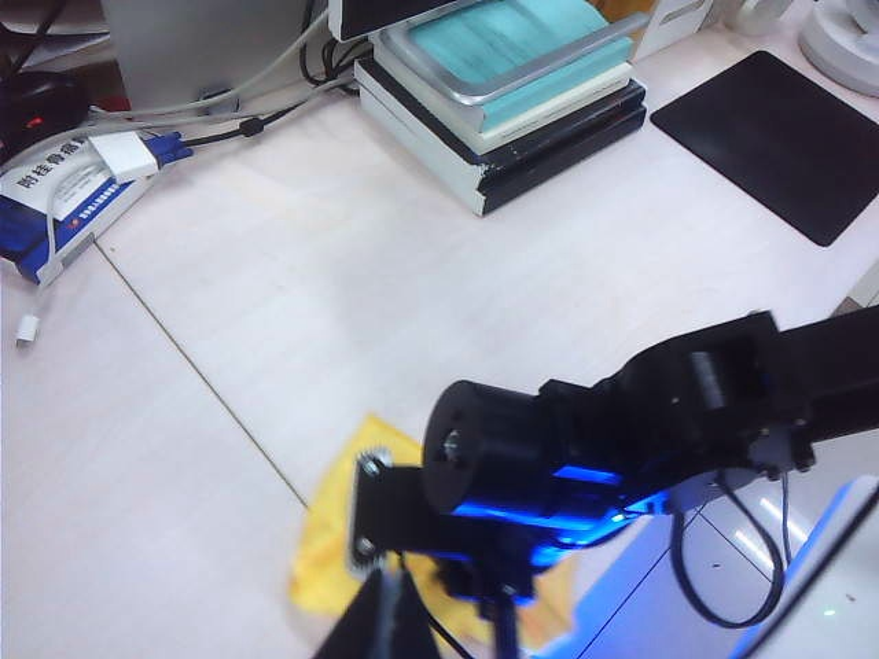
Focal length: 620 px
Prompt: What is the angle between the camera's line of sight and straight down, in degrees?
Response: ~35 deg

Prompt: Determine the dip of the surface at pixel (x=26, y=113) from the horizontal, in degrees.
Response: ~69 deg

